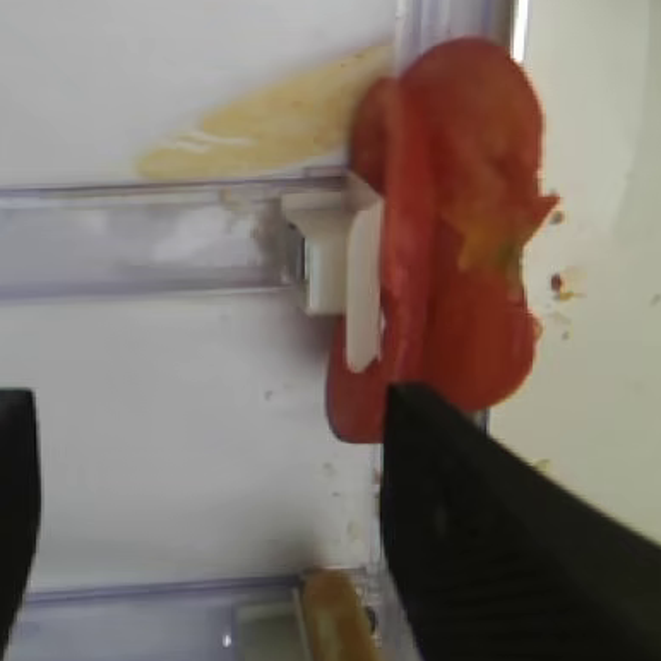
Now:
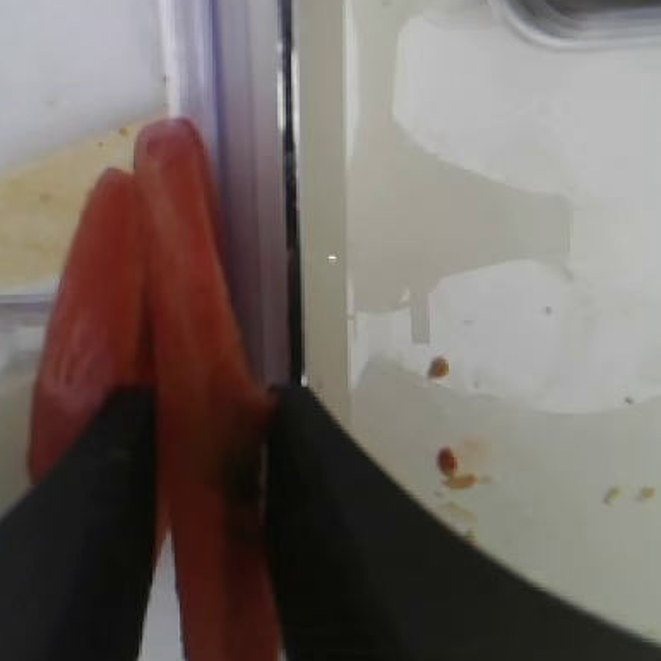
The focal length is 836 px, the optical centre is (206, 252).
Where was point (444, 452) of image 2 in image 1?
[555, 277]
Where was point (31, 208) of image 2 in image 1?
[289, 110]
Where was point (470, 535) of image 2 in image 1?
[567, 333]
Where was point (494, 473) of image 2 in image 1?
[586, 290]
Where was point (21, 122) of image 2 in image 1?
[289, 48]
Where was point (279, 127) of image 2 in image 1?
hidden
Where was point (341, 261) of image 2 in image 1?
hidden
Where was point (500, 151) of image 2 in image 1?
[608, 71]
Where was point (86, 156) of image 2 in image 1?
[333, 73]
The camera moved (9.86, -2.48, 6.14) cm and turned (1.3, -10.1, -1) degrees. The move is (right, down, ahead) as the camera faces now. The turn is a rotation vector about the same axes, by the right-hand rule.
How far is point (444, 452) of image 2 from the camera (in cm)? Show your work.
Same point in image 1: (555, 277)
Lens distortion: small
With the camera's turn undone = (555, 277) rotated by (-1.3, 10.1, 1) degrees = (744, 307)
Shift in x = 744 - 444 = 300 px
Pixels from centre = 744 - 206 = 538 px
Depth = (focal length · move right - pixels from centre · move ahead) / shift = (836 · 9.86 - 538 · 6.14) / 300 = (8242.96 - 3303.32) / 300 = 4939.64 / 300 = 16.5 cm
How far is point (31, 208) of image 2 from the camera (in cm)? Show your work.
Same point in image 1: (289, 110)
Lens distortion: small
With the camera's turn undone = (289, 110) rotated by (-1.3, 10.1, 1) degrees = (444, 128)
Shift in x = 444 - 31 = 413 px
Pixels from centre = 444 - 206 = 238 px
Depth = (focal length · move right - pixels from centre · move ahead) / shift = (836 · 9.86 - 238 · 6.14) / 413 = (8242.96 - 1461.32) / 413 = 6781.64 / 413 = 16.4 cm
